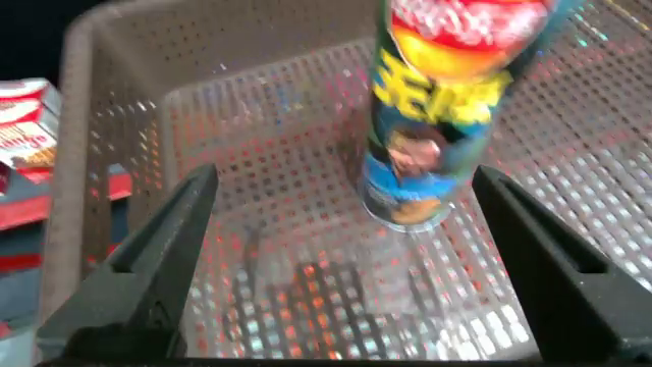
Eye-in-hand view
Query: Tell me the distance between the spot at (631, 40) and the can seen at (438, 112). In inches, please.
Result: 13.0 inches
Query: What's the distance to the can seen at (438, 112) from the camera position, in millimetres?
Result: 152 millimetres
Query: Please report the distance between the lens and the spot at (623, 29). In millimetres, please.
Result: 345 millimetres
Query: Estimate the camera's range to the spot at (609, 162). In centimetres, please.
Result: 27.1 centimetres
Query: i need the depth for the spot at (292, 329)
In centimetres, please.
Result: 22.1 centimetres
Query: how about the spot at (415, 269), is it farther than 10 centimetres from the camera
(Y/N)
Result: Y
